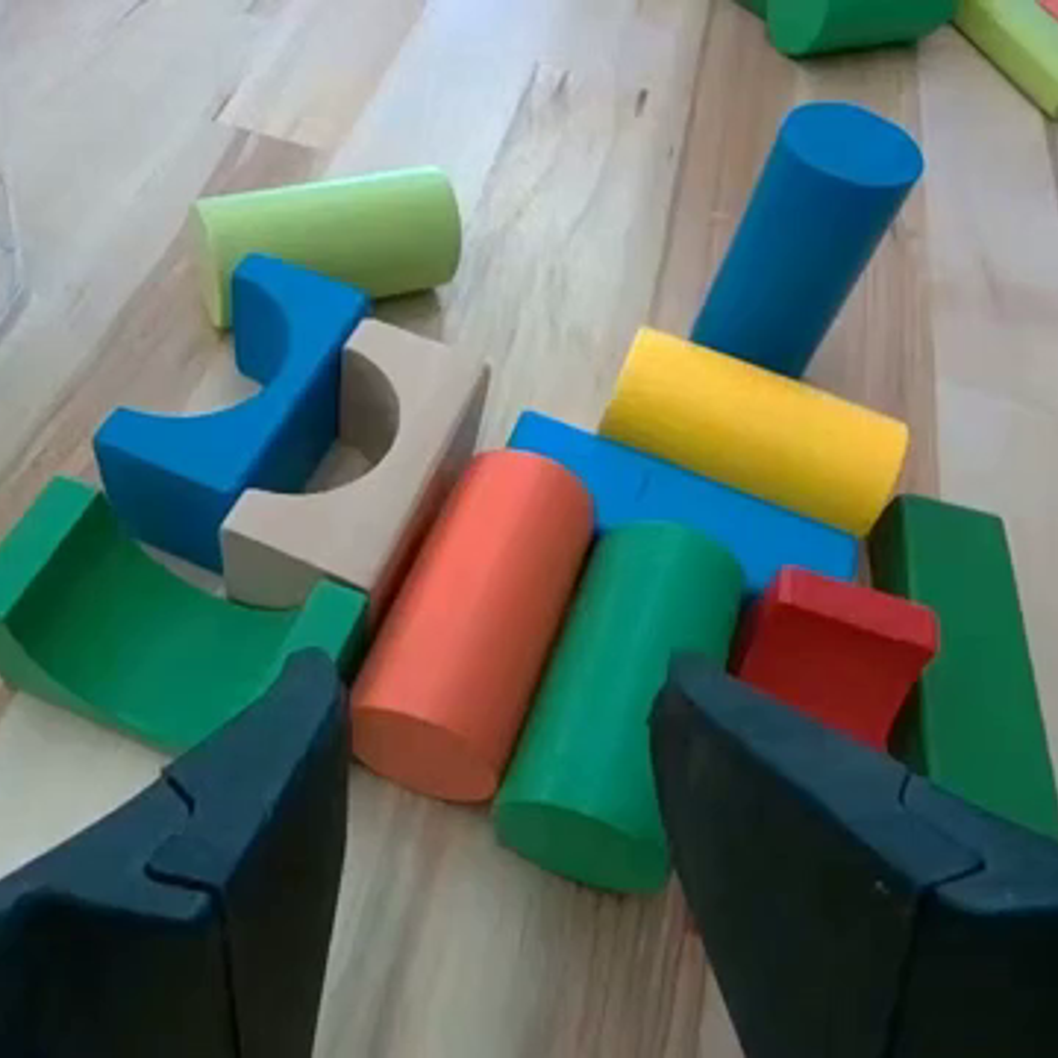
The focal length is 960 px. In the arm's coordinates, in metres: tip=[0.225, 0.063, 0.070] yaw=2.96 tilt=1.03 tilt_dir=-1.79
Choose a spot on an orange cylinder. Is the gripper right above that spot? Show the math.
Orange cylinder: pixel (468, 633)
Going straight down, the gripper lands at: (442, 889)
Offset right in the image: about 0.001 m
Offset up in the image: about 0.032 m
Image right, in the arm's axes = (cos(yaw), sin(yaw)) = (cos(2.96), sin(2.96)) = (-0.984, 0.181)
Image up, in the arm's axes = (-sin(yaw), cos(yaw)) = (-0.181, -0.984)
Move = offset right * image right + offset up * image up = 0.001 * (-0.984, 0.181) + 0.032 * (-0.181, -0.984) = (-0.007, -0.031) m
Goal = tip + move = (0.225, 0.063) + (-0.007, -0.031) = (0.218, 0.032) m
Length of the move = sqrt((-0.007)^2 + (-0.031)^2) = 0.032 m
Lined up (within 0.02 m)? 0.032 >= 0.02, so no
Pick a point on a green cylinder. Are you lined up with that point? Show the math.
Green cylinder: pixel (665, 583)
Going straight down, the gripper lands at: (442, 889)
Offset right in the image: about 0.037 m
Offset up in the image: about 0.044 m
Image right, in the arm's axes = (cos(yaw), sin(yaw)) = (cos(2.96), sin(2.96)) = (-0.984, 0.181)
Image up, in the arm's axes = (-sin(yaw), cos(yaw)) = (-0.181, -0.984)
Move = offset right * image right + offset up * image up = 0.037 * (-0.984, 0.181) + 0.044 * (-0.181, -0.984) = (-0.044, -0.037) m
Goal = tip + move = (0.225, 0.063) + (-0.044, -0.037) = (0.181, 0.026) m
Length of the move = sqrt((-0.044)^2 + (-0.037)^2) = 0.057 m
Lined up (within 0.02 m)? 0.057 >= 0.02, so no
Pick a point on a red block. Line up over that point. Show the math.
Red block: pixel (841, 642)
Going straight down, the gripper lands at: (442, 889)
Offset right in the image: about 0.067 m
Offset up in the image: about 0.036 m
Image right, in the arm's axes = (cos(yaw), sin(yaw)) = (cos(2.96), sin(2.96)) = (-0.984, 0.181)
Image up, in the arm's axes = (-sin(yaw), cos(yaw)) = (-0.181, -0.984)
Move = offset right * image right + offset up * image up = 0.067 * (-0.984, 0.181) + 0.036 * (-0.181, -0.984) = (-0.072, -0.023) m
Goal = tip + move = (0.225, 0.063) + (-0.072, -0.023) = (0.153, 0.040) m
Length of the move = sqrt((-0.072)^2 + (-0.023)^2) = 0.076 m
Already lined up (within 0.02 m)? 0.076 >= 0.02, so no
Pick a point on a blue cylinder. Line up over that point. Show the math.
Blue cylinder: pixel (841, 174)
Going straight down, the gripper lands at: (442, 889)
Offset right in the image: about 0.075 m
Offset up in the image: about 0.122 m
Image right, in the arm's axes = (cos(yaw), sin(yaw)) = (cos(2.96), sin(2.96)) = (-0.984, 0.181)
Image up, in the arm's axes = (-sin(yaw), cos(yaw)) = (-0.181, -0.984)
Move = offset right * image right + offset up * image up = 0.075 * (-0.984, 0.181) + 0.122 * (-0.181, -0.984) = (-0.096, -0.106) m
Goal = tip + move = (0.225, 0.063) + (-0.096, -0.106) = (0.129, -0.043) m
Length of the move = sqrt((-0.096)^2 + (-0.106)^2) = 0.143 m
Already lined up (within 0.02 m)? 0.143 >= 0.02, so no
